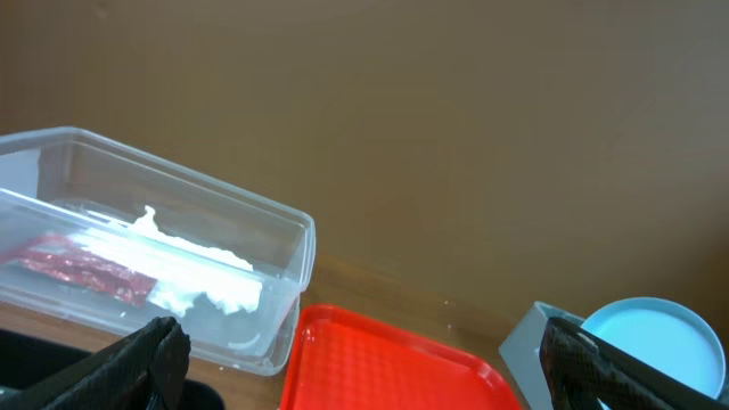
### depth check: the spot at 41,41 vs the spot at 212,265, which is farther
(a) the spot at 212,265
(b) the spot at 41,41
b

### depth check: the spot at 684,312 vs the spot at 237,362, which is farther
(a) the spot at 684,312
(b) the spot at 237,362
a

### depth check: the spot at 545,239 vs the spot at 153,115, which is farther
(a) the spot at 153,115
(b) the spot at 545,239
b

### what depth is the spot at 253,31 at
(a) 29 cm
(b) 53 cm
b

